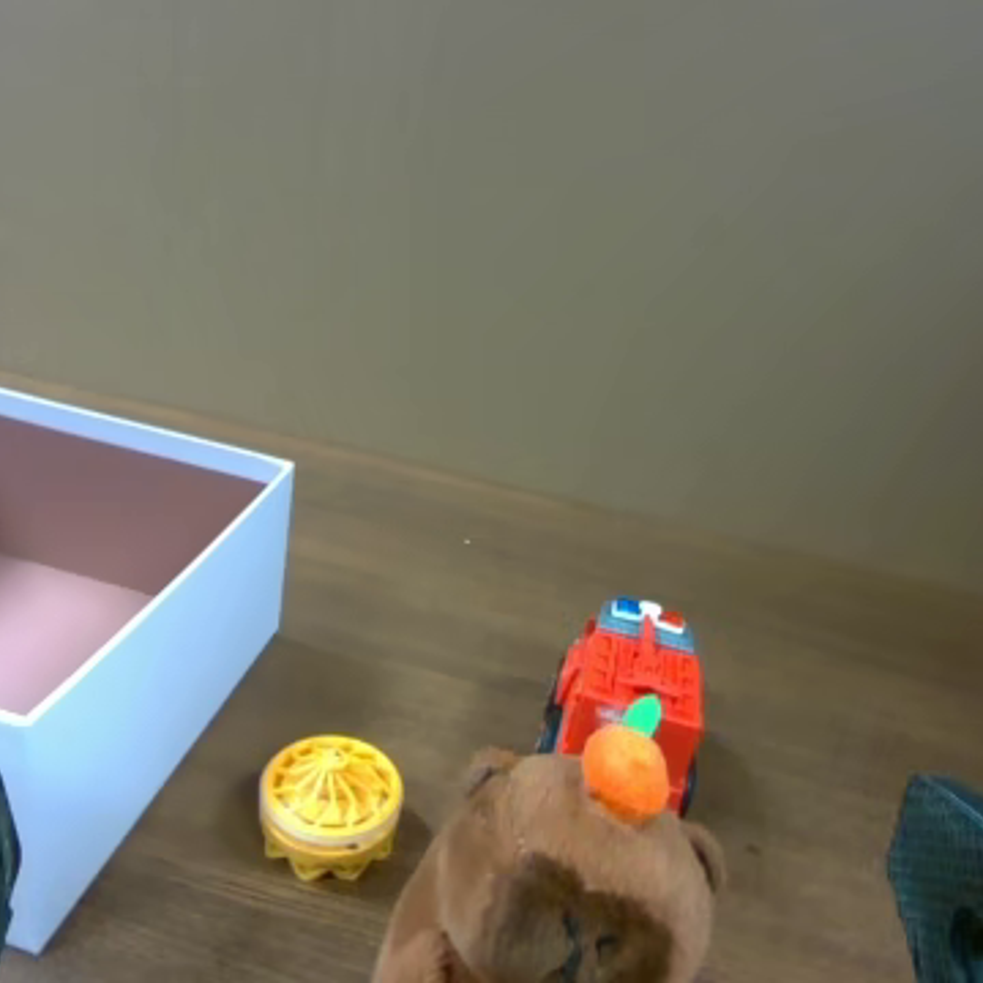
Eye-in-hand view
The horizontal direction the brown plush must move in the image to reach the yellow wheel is left.
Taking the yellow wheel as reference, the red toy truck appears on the right side in the photo.
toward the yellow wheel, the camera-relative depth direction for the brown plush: farther
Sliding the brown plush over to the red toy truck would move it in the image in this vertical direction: up.
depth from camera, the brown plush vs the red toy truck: closer
